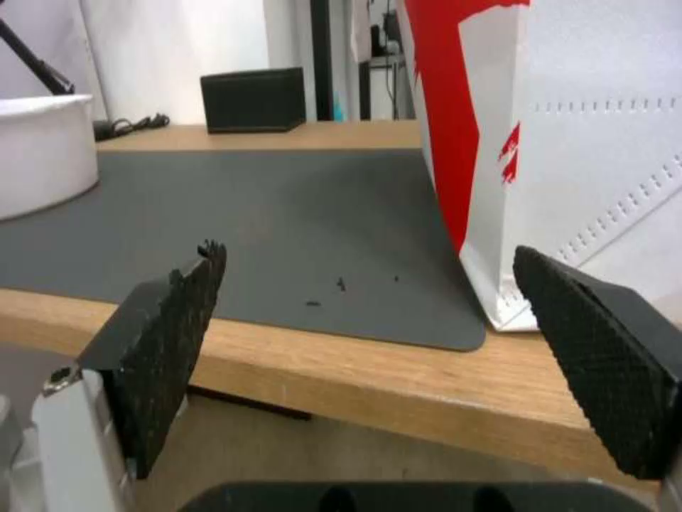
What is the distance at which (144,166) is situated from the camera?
617 mm

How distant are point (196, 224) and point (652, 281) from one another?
1.356 ft

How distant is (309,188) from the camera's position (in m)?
0.46

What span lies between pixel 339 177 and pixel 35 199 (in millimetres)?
409

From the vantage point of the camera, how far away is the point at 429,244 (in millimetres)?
327

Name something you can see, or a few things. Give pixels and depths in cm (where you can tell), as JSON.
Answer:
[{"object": "bowl", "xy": [43, 152], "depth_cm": 45.0}, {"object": "bag", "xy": [567, 143]}]

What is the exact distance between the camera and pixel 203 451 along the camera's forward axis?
1218 mm

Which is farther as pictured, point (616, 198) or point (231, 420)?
point (231, 420)

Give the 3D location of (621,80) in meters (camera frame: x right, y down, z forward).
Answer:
(0.147, -0.069, 0.181)

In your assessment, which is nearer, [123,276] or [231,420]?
[123,276]

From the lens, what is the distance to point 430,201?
0.40m

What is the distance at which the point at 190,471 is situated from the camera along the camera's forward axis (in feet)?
3.82

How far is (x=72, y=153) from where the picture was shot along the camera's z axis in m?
0.48

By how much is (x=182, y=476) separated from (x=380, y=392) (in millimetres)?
1203

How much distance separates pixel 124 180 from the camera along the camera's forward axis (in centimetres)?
56.2

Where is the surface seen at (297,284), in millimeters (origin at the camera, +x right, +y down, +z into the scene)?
(-39, 19, 297)

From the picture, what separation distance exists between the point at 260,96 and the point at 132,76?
1.551 feet

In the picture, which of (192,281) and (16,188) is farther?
(16,188)
